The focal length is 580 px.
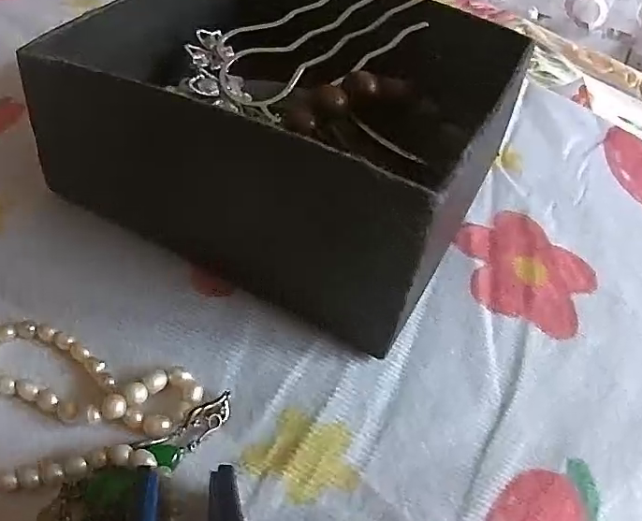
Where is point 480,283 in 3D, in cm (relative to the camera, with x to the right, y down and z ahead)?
(5.2, 0.6, 18.3)

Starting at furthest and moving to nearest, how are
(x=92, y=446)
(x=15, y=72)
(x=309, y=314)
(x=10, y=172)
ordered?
(x=15, y=72) → (x=10, y=172) → (x=309, y=314) → (x=92, y=446)

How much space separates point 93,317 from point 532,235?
15.4 centimetres

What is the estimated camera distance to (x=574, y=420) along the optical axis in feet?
0.497

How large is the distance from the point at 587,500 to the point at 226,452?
0.322ft

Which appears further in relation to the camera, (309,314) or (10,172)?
(10,172)

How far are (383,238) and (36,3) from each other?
1.054 feet

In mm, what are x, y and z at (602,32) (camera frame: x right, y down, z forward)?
(993, -789, 1696)

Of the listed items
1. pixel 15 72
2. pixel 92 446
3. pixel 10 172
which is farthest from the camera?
pixel 15 72

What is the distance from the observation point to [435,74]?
21.0 cm

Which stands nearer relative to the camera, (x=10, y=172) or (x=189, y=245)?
(x=189, y=245)

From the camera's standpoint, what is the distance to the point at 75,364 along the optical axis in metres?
0.139

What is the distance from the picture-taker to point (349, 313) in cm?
14.7

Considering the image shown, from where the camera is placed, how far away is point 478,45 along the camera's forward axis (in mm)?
201

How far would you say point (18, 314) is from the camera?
14.8 cm

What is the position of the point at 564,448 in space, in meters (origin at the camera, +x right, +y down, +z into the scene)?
(0.070, 0.048, 0.145)

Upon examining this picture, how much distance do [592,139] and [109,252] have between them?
23.8cm

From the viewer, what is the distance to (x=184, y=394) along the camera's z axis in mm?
136

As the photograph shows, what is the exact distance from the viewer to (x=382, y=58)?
0.212 meters

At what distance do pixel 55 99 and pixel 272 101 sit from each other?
0.079 meters

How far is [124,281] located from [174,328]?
23 mm

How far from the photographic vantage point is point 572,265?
198mm
